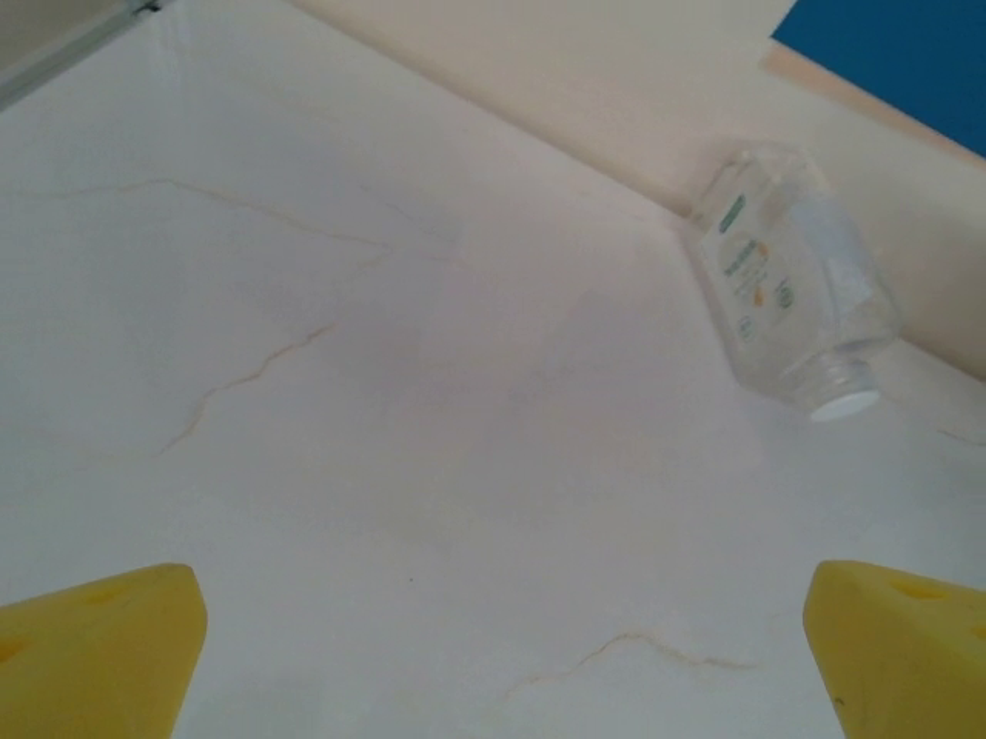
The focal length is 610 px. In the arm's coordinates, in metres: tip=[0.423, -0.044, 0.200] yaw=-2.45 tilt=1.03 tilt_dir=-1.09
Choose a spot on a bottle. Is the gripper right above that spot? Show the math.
Bottle: pixel (803, 307)
Going straight down, the gripper lands at: (354, 680)
Offset right in the image ≈ 0.211 m
Offset up in the image ≈ 0.180 m
Image right, in the arm's axes = (cos(yaw), sin(yaw)) = (cos(-2.45), sin(-2.45)) = (-0.770, -0.638)
Image up, in the arm's axes = (-sin(yaw), cos(yaw)) = (0.638, -0.770)
Move = offset right × image right + offset up × image up = 0.211 × (-0.770, -0.638) + 0.180 × (0.638, -0.770) = (-0.048, -0.273) m
Target = tip + move = (0.423, -0.044) + (-0.048, -0.273) = (0.375, -0.317) m
Distance to move = √((-0.048)² + (-0.273)²) = 0.277 m
Lined up (within 0.02 m)? 0.277 ≥ 0.02, so no
